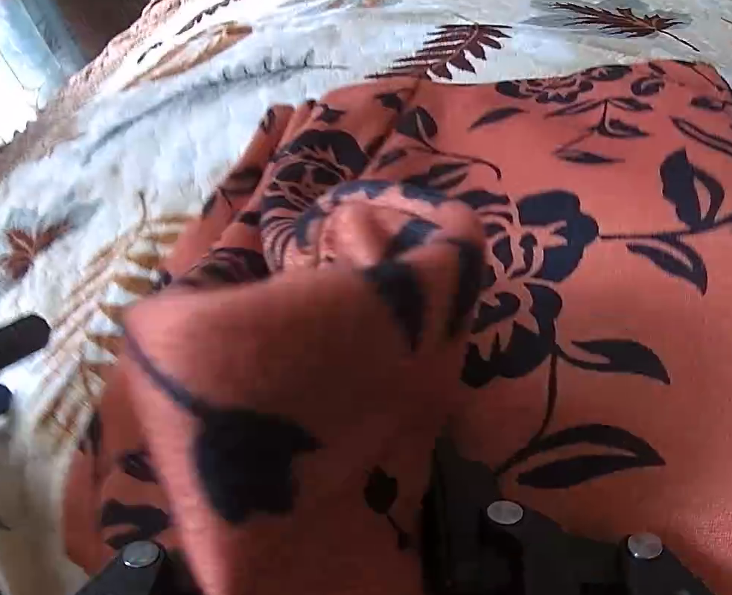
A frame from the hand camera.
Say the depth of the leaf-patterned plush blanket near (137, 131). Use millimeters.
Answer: 348
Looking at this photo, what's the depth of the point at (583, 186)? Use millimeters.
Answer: 153
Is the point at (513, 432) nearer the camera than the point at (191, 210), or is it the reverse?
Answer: point at (513, 432)
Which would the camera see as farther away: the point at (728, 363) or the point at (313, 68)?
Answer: point at (313, 68)
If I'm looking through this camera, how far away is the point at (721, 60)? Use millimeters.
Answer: 248
